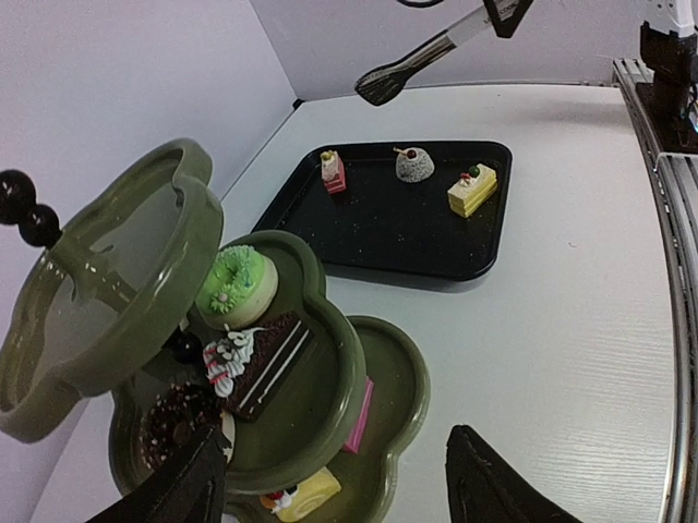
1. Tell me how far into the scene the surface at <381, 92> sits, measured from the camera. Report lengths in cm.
Approximately 41.0 centimetres.
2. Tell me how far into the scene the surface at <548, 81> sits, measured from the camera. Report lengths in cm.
Approximately 60.8 centimetres.
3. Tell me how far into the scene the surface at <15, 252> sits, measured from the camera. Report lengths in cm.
Approximately 38.5 centimetres.
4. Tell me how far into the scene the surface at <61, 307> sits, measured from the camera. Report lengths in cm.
Approximately 18.6 centimetres.
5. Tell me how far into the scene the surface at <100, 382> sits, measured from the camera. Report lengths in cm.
Approximately 11.5 centimetres.
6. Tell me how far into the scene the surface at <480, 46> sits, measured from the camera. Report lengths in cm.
Approximately 62.0 centimetres.
